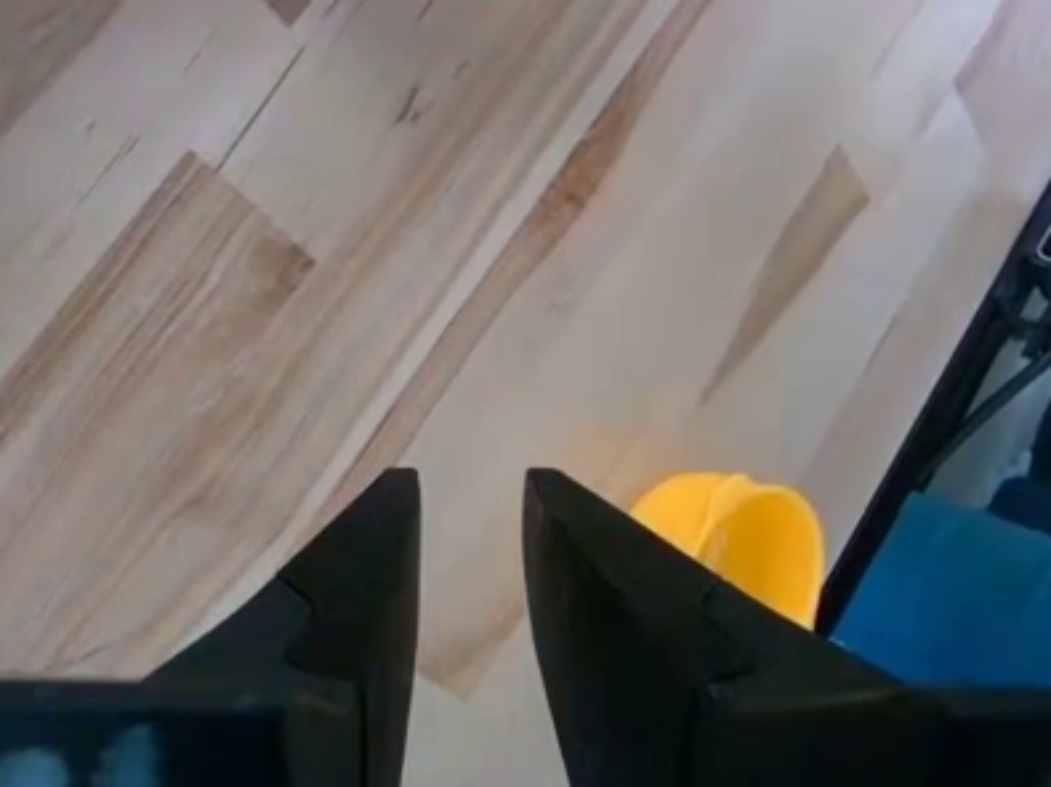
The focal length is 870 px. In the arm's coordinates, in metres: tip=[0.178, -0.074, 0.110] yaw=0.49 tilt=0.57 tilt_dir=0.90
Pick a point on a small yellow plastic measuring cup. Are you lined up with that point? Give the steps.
Small yellow plastic measuring cup: pixel (743, 525)
Where the gripper would land: (192, 379)
Offset right in the image: about 0.178 m
Offset up in the image: about -0.060 m
Image right, in the arm's axes = (cos(yaw), sin(yaw)) = (cos(0.49), sin(0.49)) = (0.882, 0.471)
Image up, in the arm's axes = (-sin(yaw), cos(yaw)) = (-0.471, 0.882)
Move = offset right * image right + offset up * image up = 0.178 * (0.882, 0.471) + (-0.060) * (-0.471, 0.882) = (0.185, 0.031) m
New position = tip + move = (0.178, -0.074) + (0.185, 0.031) = (0.363, -0.043) m
Distance to move = sqrt(0.185^2 + 0.031^2) = 0.188 m
Lined up (within 0.02 m)? 0.188 >= 0.02, so no
